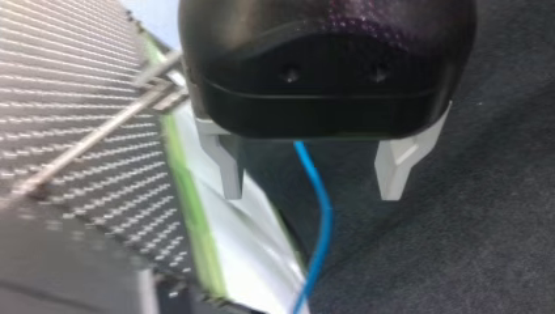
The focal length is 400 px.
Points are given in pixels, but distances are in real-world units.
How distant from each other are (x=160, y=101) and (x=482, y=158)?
633mm

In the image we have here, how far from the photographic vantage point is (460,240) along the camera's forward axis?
656 mm

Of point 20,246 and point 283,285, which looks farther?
point 283,285

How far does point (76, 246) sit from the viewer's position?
0.281m

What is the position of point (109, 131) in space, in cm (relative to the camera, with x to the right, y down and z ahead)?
(-11.5, -2.5, 26.5)

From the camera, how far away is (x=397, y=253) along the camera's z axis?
0.702 metres

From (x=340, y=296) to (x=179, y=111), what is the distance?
44.4 cm

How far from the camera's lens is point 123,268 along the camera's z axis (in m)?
0.311

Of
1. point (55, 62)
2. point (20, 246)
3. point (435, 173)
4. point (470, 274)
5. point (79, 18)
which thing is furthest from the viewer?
point (435, 173)

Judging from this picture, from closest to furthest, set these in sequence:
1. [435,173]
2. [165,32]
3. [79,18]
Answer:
[79,18], [435,173], [165,32]

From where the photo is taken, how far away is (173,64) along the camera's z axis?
249 millimetres

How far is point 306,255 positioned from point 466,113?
461mm

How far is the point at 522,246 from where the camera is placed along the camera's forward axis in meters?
0.609

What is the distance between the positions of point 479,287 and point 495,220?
0.367 feet

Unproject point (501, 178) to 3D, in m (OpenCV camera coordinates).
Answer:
(0.370, 0.015, 0.672)

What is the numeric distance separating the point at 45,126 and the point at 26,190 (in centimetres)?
8.3

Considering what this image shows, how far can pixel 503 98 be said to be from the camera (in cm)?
77.8

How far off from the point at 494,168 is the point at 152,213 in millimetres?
578

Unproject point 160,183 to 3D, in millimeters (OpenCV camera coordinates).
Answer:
(-141, 17, 461)

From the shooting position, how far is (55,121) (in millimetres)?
351

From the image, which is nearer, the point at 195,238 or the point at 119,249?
the point at 119,249

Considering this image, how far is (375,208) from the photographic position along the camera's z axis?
0.863 meters
